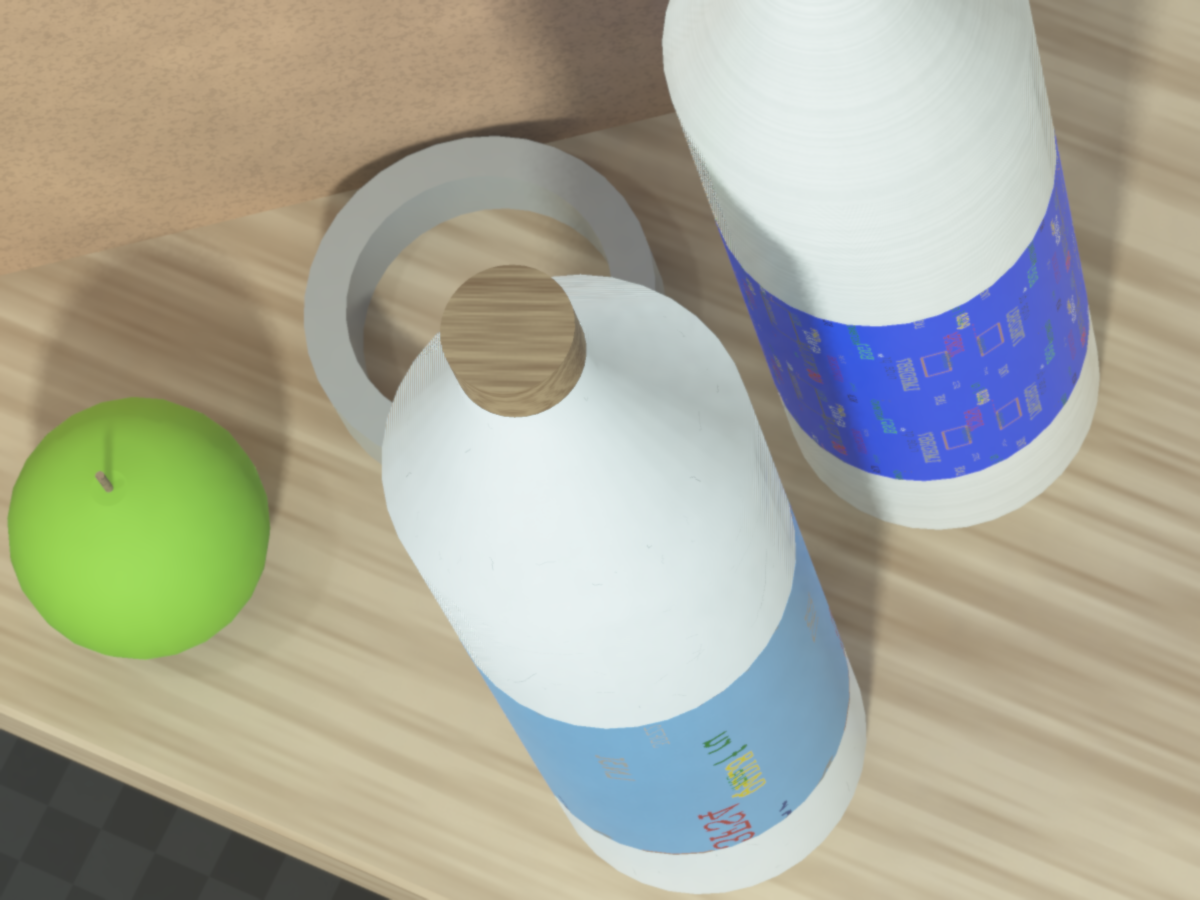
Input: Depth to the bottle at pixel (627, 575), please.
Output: 1.17 m.
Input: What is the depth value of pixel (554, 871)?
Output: 1.41 m.
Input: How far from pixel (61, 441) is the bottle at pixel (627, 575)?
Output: 0.28 m.
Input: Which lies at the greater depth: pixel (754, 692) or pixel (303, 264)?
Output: Pixel (303, 264).
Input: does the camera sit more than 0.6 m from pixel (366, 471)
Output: Yes.
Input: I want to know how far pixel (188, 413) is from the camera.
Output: 1.42 m.
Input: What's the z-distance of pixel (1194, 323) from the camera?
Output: 1.43 m.
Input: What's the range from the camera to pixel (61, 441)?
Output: 1.41 m.
